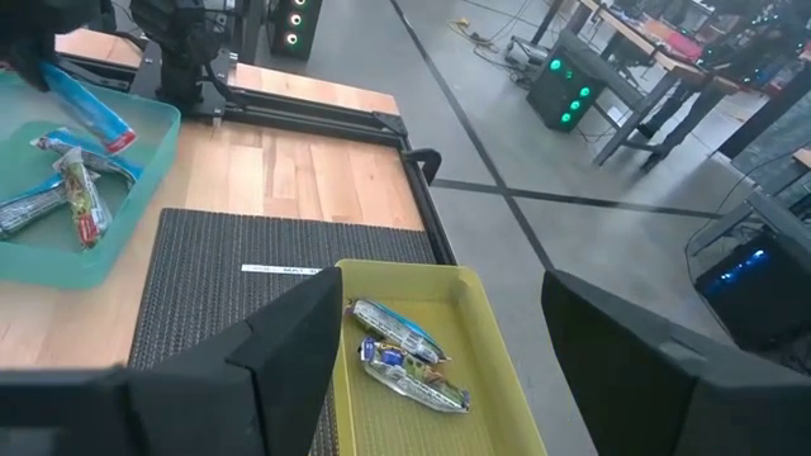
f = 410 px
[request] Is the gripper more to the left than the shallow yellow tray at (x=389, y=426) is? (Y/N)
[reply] N
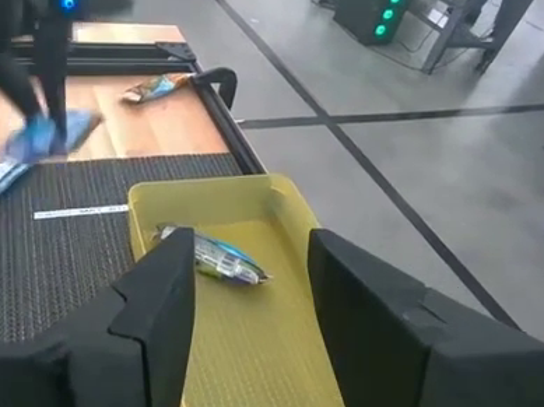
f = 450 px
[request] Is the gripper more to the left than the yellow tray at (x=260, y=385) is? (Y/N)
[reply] Y
